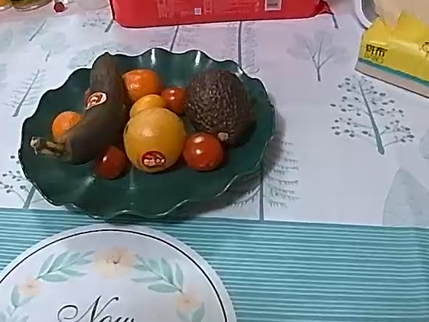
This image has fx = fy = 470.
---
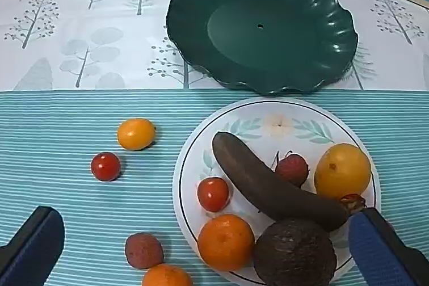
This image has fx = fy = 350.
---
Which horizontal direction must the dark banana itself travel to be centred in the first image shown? right
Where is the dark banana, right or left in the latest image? right
